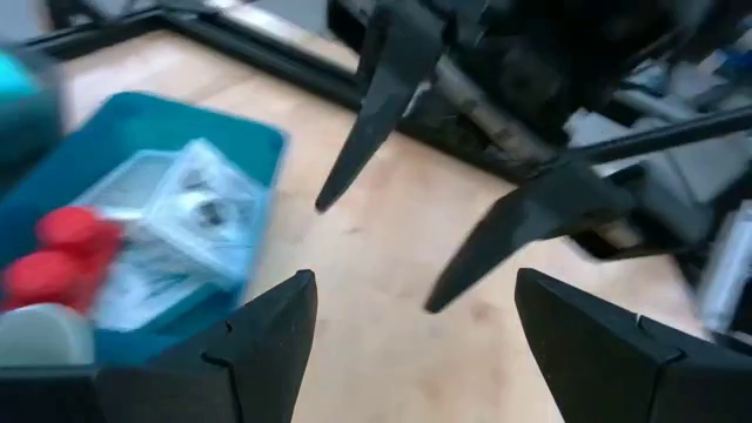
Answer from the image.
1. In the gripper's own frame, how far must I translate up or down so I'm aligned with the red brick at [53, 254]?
down 2.7 cm
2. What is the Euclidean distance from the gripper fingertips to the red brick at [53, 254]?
roughly 18.8 cm
